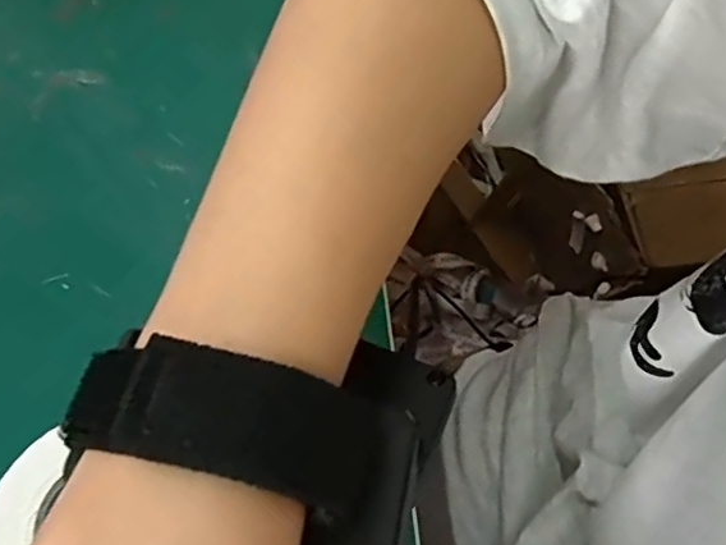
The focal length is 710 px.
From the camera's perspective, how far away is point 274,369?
0.438ft

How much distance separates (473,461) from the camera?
0.457 meters

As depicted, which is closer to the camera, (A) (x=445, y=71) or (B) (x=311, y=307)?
(B) (x=311, y=307)

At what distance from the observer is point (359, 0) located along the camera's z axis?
0.536 feet

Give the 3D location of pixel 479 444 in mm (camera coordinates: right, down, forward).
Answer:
(75, 109, 460)

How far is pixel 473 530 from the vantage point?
17.61 inches

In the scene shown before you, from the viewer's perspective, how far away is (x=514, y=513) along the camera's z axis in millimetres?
428

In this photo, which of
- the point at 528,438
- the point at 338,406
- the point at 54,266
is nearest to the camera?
the point at 338,406

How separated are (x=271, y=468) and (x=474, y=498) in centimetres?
35.0

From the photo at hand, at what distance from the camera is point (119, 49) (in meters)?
0.325

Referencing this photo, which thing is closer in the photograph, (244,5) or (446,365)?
(244,5)

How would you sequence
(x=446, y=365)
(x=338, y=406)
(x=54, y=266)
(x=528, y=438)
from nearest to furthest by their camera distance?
(x=338, y=406)
(x=54, y=266)
(x=528, y=438)
(x=446, y=365)

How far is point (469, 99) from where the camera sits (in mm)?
166

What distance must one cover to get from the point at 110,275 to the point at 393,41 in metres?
0.182

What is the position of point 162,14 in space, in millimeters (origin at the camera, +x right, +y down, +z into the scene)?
(-94, -121, 328)

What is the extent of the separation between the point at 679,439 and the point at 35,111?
0.296 m

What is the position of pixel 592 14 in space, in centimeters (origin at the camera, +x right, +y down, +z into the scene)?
(5.7, -6.3, 17.0)

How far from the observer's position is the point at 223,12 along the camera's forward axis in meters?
0.326

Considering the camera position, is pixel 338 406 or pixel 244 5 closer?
pixel 338 406

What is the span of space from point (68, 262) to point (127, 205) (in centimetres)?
3.3

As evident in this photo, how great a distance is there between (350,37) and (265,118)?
2.7 cm

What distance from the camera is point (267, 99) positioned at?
16.8 cm

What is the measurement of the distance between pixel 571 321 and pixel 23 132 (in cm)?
33.9
